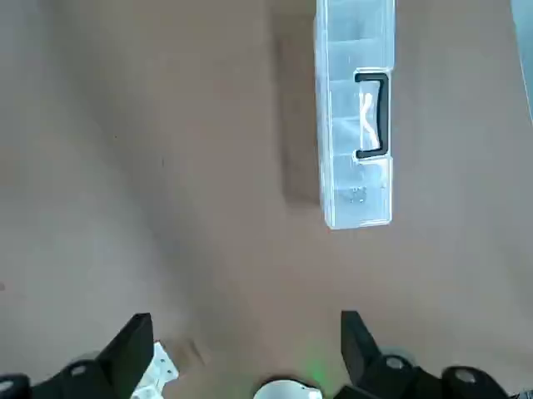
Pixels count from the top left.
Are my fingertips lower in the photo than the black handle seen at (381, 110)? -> Yes
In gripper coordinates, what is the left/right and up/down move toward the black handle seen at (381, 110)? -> Right: 18.0 centimeters, up: 15.3 centimeters
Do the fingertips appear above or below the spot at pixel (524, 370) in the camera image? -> Above
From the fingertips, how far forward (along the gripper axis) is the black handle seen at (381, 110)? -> 35.1 centimeters
